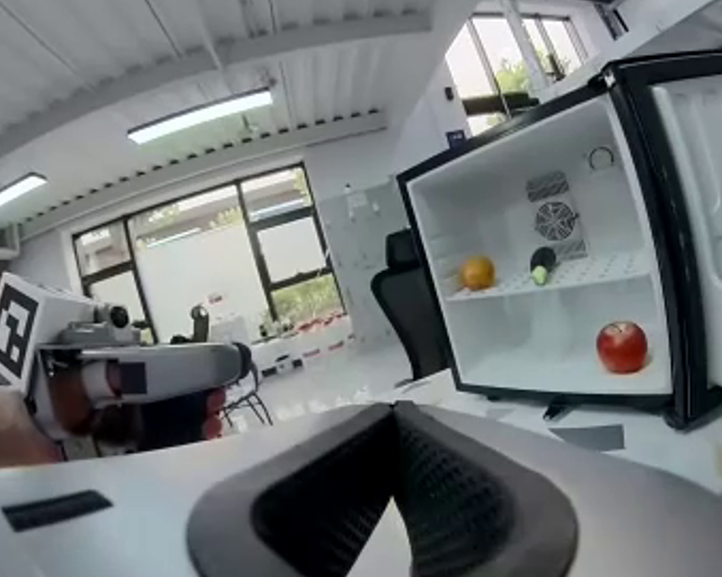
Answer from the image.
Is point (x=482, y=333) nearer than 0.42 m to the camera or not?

nope

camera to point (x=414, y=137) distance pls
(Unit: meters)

The depth is 3.58 m.

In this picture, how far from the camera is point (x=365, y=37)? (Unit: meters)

The depth is 1.98 m.

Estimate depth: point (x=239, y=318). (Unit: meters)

It's roughly 3.65 m from the lens.

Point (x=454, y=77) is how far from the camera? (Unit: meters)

Depth: 3.59 m.

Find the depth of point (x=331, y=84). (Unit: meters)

Its depth is about 2.87 m.

